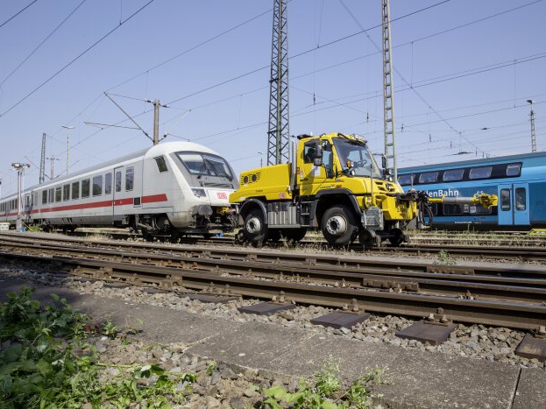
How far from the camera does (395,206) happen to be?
1035 cm

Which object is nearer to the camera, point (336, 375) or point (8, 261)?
point (336, 375)

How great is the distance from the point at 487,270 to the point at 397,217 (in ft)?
12.1

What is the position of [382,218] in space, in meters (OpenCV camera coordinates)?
(2.50, 0.32, 9.88)

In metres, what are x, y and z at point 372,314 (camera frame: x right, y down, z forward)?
(1.01, 1.13, 4.41)

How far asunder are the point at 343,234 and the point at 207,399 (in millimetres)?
8436

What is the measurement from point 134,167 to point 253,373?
527 inches

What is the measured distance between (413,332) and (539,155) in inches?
620

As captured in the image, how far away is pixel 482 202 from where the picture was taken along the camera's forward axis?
12310 millimetres

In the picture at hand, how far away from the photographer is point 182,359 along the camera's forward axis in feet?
10.3

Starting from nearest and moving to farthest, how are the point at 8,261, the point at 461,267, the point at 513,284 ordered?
the point at 513,284, the point at 461,267, the point at 8,261

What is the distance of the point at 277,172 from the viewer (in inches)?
478

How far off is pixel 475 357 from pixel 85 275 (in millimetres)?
6520

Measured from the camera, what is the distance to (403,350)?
3.17 meters

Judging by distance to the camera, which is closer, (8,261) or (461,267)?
(461,267)

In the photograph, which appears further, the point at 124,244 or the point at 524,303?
the point at 124,244

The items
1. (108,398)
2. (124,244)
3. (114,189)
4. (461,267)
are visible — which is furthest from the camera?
(114,189)

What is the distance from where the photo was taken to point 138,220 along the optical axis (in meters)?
15.1

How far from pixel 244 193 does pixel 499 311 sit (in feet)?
31.5

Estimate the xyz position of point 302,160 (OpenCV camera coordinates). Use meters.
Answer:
(0.78, -1.15, 11.32)

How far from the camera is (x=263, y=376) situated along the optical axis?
280cm

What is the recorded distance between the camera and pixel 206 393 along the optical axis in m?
2.56

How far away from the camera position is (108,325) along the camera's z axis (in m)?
3.71
